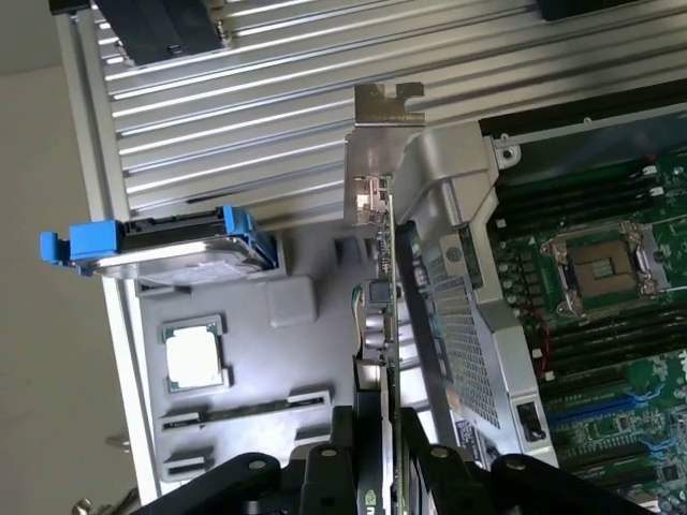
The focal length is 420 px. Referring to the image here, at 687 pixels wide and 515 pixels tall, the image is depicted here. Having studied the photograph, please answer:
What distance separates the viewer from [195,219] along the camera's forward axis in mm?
245

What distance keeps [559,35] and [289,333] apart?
1.344ft

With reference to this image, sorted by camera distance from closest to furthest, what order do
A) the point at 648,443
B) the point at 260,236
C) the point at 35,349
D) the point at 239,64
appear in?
the point at 260,236, the point at 648,443, the point at 239,64, the point at 35,349

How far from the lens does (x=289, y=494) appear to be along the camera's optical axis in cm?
9.7

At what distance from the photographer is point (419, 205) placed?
0.964ft

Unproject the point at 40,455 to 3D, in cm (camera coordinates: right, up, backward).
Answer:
(-85.2, -54.4, -117.7)

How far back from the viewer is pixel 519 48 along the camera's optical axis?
43.1cm

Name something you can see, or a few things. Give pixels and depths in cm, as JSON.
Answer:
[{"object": "hard drive", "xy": [177, 251], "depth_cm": 24.7}, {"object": "grey tray", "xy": [301, 269], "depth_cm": 39.1}, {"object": "processor chip", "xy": [196, 357], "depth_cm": 36.6}]

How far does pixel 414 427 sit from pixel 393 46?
1.331ft

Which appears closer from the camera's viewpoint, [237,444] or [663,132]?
[663,132]

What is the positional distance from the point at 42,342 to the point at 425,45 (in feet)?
4.332

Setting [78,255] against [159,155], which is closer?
[78,255]

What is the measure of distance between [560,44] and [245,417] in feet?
1.575

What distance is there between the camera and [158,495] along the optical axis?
0.367 meters

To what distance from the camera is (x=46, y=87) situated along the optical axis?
130.5 centimetres

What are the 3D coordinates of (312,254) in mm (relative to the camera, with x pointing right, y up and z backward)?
(-28, 7, -394)

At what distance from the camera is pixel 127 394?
374 millimetres

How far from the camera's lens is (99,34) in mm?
424
